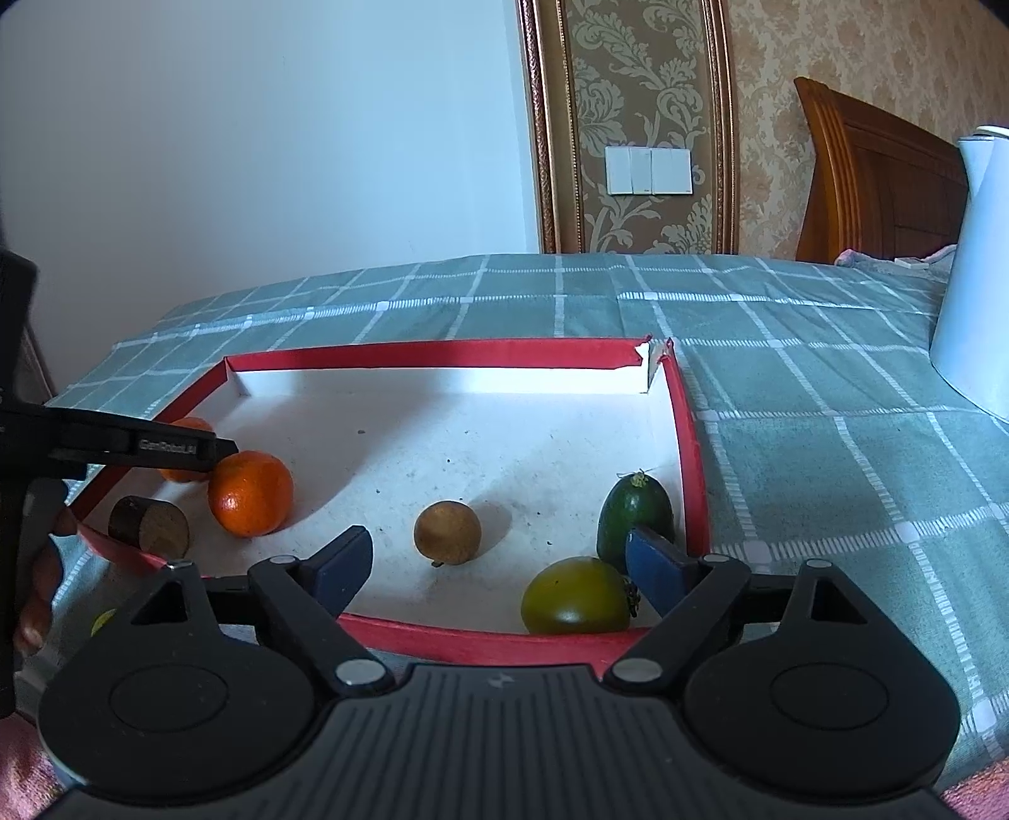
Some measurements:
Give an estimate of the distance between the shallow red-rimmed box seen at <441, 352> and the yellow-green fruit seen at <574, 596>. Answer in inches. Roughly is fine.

My estimate is 8 inches.

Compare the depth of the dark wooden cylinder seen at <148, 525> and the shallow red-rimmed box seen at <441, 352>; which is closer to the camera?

The dark wooden cylinder is in front.

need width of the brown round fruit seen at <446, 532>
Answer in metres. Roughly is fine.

Around 0.03 metres, I'd say.

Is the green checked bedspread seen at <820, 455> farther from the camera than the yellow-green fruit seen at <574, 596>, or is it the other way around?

I'd go with the green checked bedspread.

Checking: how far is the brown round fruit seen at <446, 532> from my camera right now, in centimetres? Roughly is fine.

Close to 18 centimetres.

